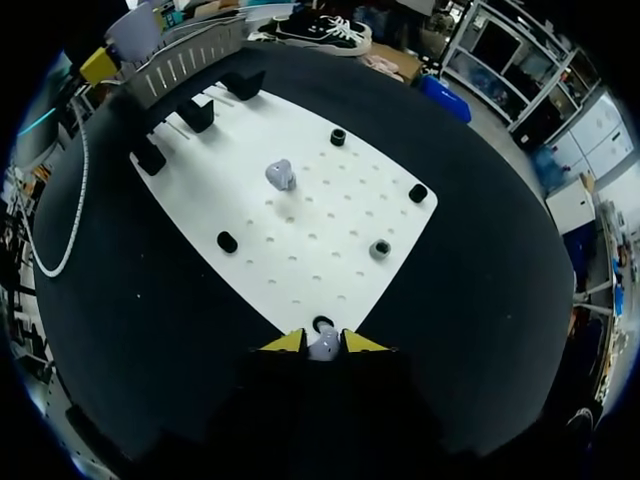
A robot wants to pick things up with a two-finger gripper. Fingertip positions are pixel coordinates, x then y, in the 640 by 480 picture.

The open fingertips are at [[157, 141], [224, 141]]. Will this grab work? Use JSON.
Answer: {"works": false, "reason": "slips"}

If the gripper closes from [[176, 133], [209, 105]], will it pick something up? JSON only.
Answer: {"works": true}

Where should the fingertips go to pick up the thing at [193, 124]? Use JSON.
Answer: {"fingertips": [[171, 122], [231, 122]]}

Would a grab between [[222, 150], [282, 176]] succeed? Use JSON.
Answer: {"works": false, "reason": "finger_hits_object"}

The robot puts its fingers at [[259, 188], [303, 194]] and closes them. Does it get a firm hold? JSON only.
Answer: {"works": true}

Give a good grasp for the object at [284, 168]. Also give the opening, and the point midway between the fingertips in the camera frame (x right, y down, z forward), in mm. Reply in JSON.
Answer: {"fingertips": [[254, 195], [309, 185]], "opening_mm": 38, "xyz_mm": [-29, -42, 138]}

